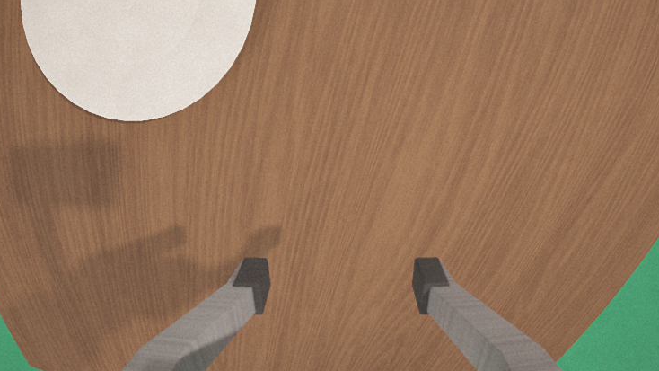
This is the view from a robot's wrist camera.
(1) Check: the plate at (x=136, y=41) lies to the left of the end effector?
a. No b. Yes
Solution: b.
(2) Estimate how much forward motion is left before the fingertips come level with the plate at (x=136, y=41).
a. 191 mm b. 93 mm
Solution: b.
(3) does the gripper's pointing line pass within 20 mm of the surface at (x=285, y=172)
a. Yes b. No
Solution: b.
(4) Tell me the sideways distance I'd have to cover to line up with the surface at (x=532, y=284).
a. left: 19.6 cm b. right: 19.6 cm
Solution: b.
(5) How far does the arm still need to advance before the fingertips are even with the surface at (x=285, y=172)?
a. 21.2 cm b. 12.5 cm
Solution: b.
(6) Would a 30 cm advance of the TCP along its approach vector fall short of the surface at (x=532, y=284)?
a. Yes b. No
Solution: b.
